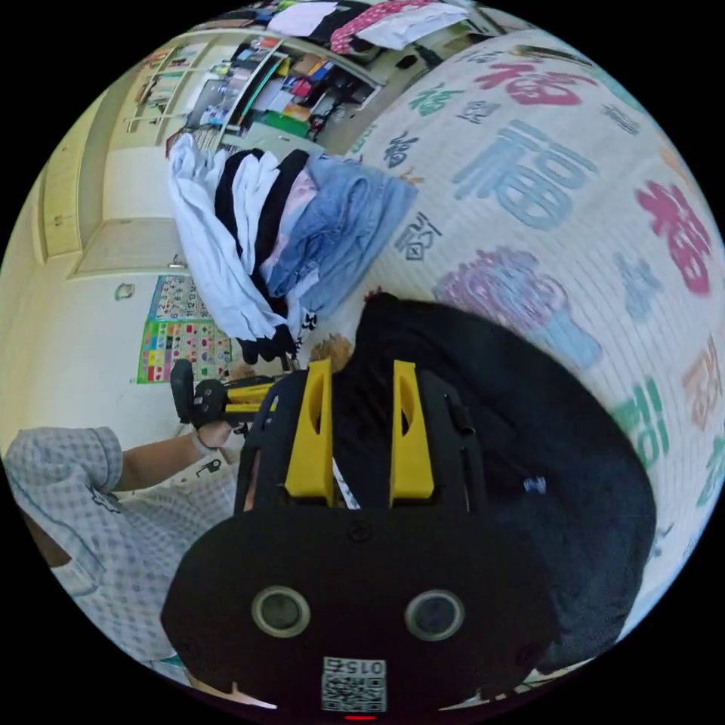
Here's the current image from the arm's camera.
Q: camera to pixel (266, 538) distance pls
Use centimeters.
A: 4.2
Q: What distance is pixel (411, 540) from the camera at, in centimeters?
A: 4.2
Q: Along the viewing direction, how far away is pixel (396, 548), in centimeters?
A: 4.1
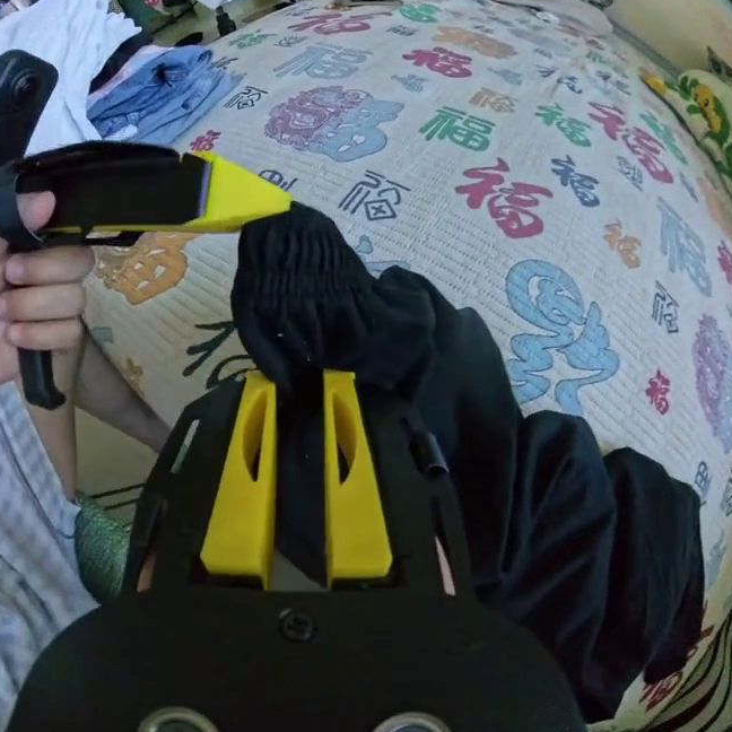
Q: camera to pixel (543, 147) distance pls
Use centimeters.
A: 43.9
Q: What distance is pixel (197, 382) from the camera at, in centimeters?
A: 34.7
Q: Along the viewing direction, how far away is pixel (543, 432), in centimeters?
A: 27.8
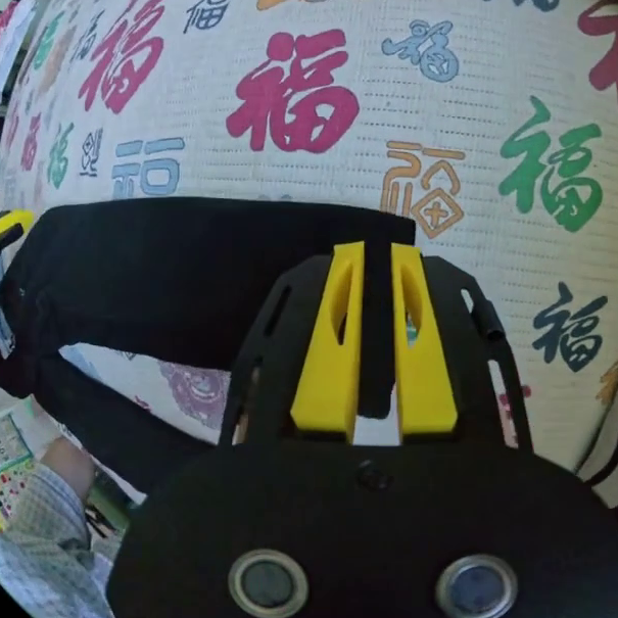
Q: camera to pixel (239, 108) distance pls
Use centimeters.
A: 28.2
Q: What distance is pixel (227, 217) from the camera at, in centimeters?
A: 32.4
Q: Along the viewing direction, how far away is pixel (521, 233), in centimeters?
A: 22.6
